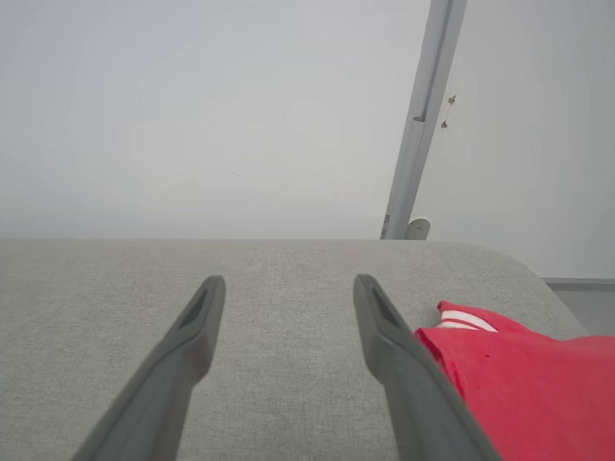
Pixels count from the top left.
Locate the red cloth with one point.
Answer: (564, 385)
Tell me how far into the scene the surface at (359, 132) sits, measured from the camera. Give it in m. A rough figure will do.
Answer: 0.50 m
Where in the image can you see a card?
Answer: I can't tell, because I don't see any card.
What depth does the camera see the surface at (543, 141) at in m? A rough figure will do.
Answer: 0.61 m
